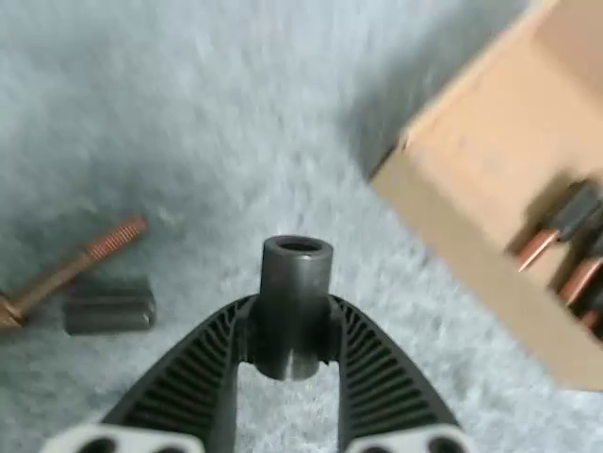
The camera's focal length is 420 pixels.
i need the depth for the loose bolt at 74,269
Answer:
18.8 cm.
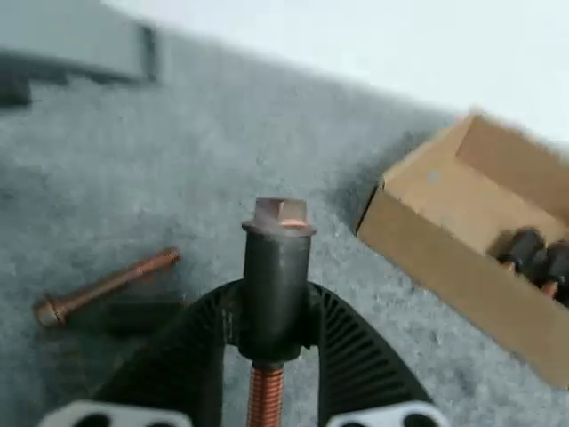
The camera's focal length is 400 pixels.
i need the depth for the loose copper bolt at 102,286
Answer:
20.3 cm.
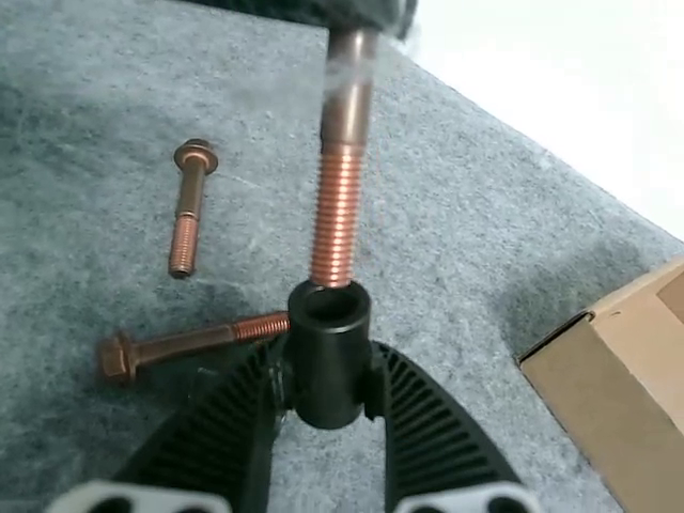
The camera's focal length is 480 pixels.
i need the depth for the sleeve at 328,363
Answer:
10.4 cm.
